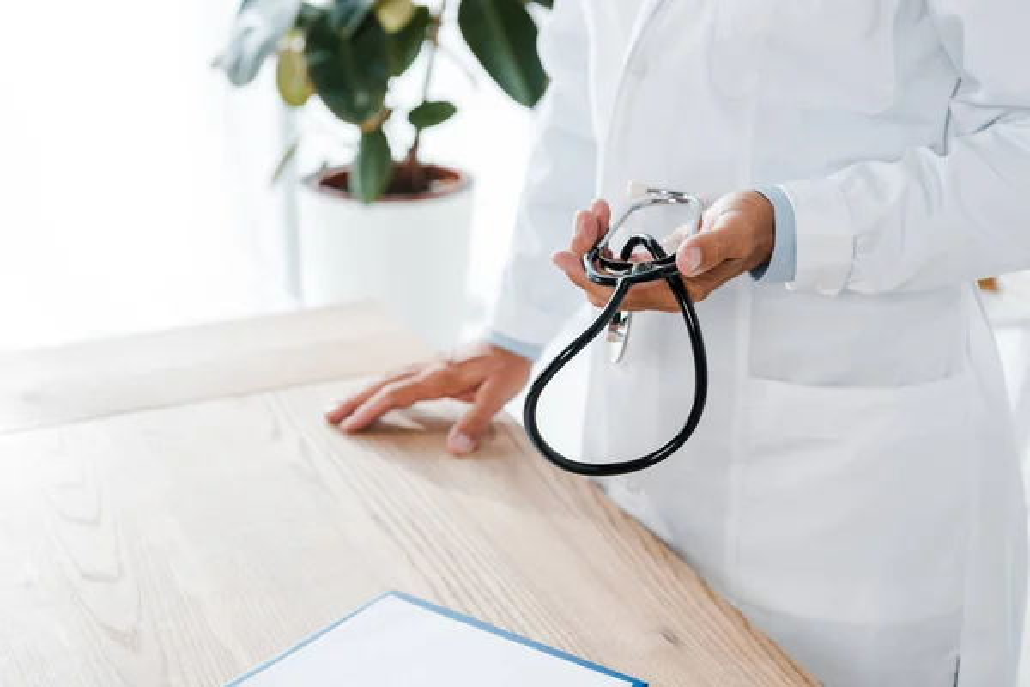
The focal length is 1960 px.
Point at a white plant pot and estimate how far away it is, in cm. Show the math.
Pixel: (390, 251)
Edges: (299, 224), (466, 277)
Size in pixels = √((466 - 299)² + (277 - 224)²) = 175 px
Actual size ≈ 29.8 cm
Distance = focal length × actual size / size in pixels = 1960 × 29.8 / 175 = 333.8 cm
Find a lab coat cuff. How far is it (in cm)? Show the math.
Pixel: (821, 236)
Edges: (814, 181), (828, 294)
Size in pixels = √((828 - 814)² + (294 - 181)²) = 114 px
Actual size ≈ 8.6 cm
Distance = focal length × actual size / size in pixels = 1960 × 8.6 / 114 = 147.9 cm
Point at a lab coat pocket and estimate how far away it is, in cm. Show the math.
Pixel: (855, 500)
Edges: (812, 619), (900, 387)
Size in pixels = √((900 - 812)² + (619 - 387)²) = 248 px
Actual size ≈ 20.5 cm
Distance = focal length × actual size / size in pixels = 1960 × 20.5 / 248 = 162.0 cm
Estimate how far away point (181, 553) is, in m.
1.55
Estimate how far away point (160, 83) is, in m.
3.77
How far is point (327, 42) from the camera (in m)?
3.05
